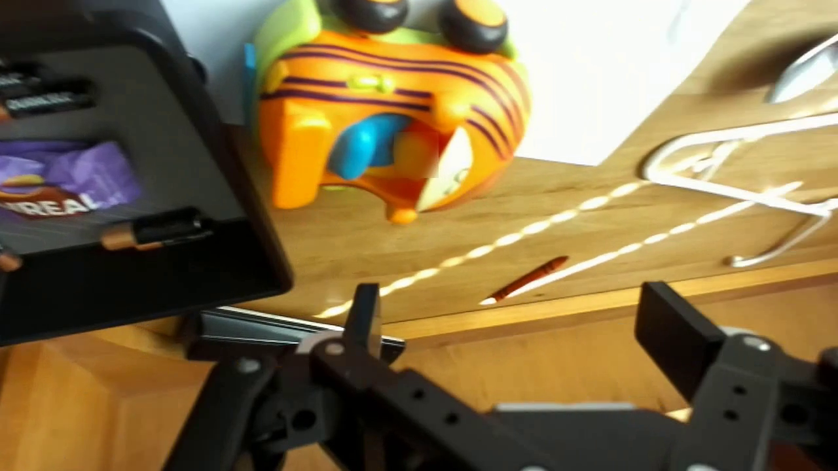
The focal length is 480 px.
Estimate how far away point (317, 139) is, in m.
0.170
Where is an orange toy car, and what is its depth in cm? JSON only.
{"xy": [391, 112], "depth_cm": 17.9}
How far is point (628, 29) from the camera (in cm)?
23.0
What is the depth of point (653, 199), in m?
0.381
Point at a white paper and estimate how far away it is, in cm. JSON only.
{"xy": [612, 51], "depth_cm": 24.0}
